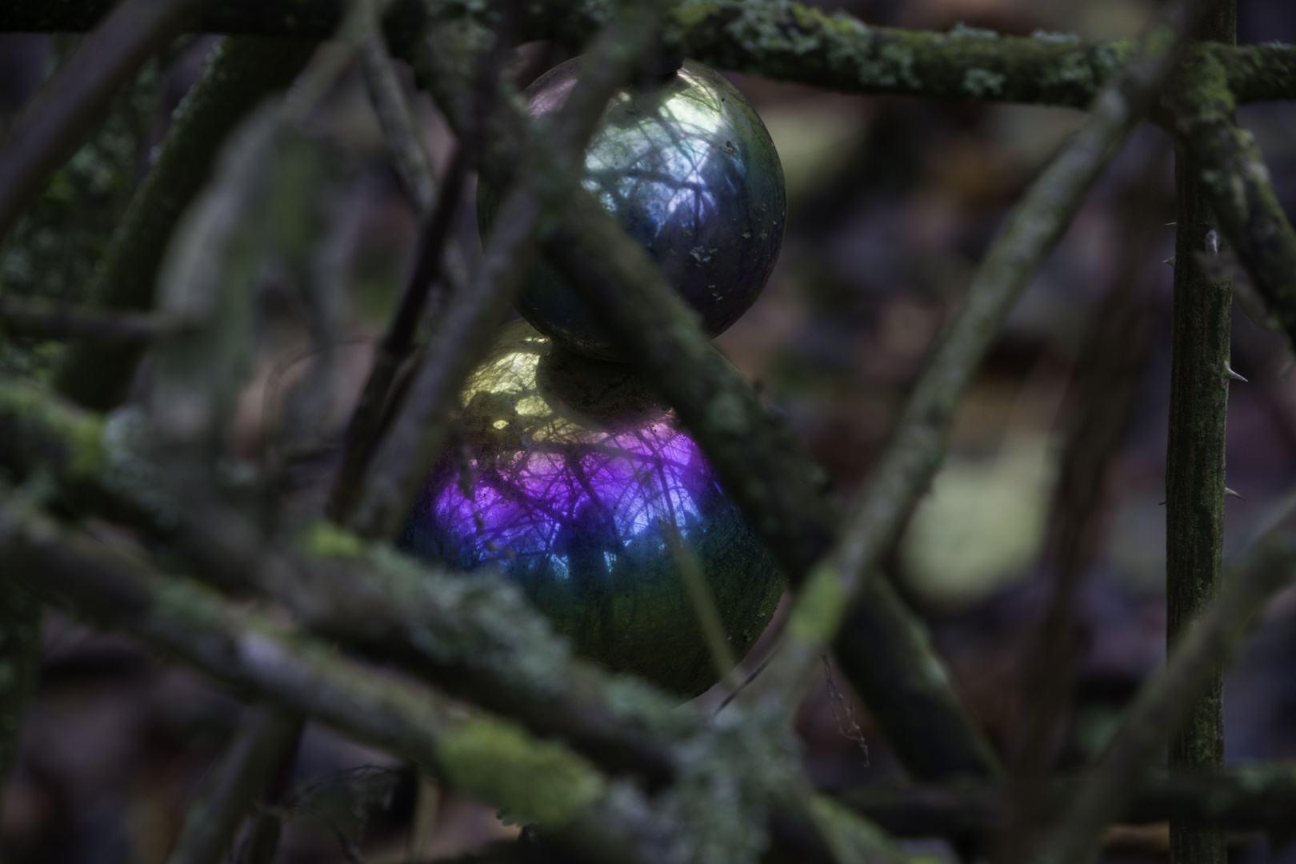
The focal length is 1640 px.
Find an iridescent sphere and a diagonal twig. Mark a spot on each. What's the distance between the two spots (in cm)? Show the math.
Iridescent sphere: at (594, 510), depth ~ 42.1 cm
Diagonal twig: at (398, 341), depth ~ 39.6 cm
Offset in the image plane ~ 6.3 cm
Depth offset = 42.1 - 39.6 = 2.5 cm
Total distance = sqrt(offset in the image plane**2 + depth offset**2) = sqrt(6.3**2 + 2.5**2) = 6.8 cm
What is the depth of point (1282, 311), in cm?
36.6
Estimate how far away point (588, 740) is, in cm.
31.2
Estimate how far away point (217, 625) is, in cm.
30.4
